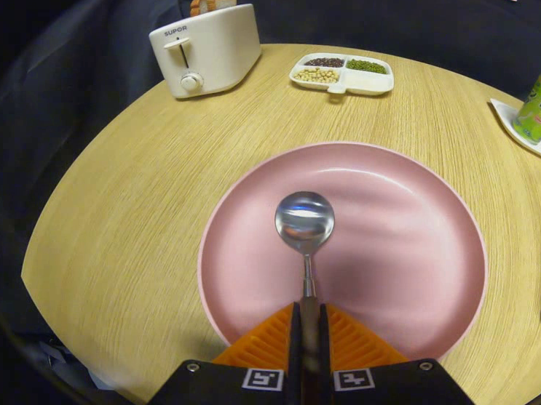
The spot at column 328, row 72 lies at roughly 321 mm from the camera.
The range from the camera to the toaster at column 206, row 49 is 252 mm.
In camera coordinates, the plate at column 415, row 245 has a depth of 155 mm.
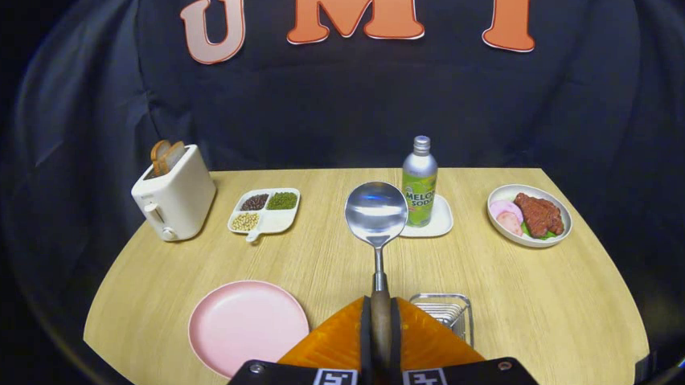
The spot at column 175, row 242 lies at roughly 533 mm from the camera.
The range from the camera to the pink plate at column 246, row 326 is 343 mm.
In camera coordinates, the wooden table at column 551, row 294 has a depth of 301 mm.
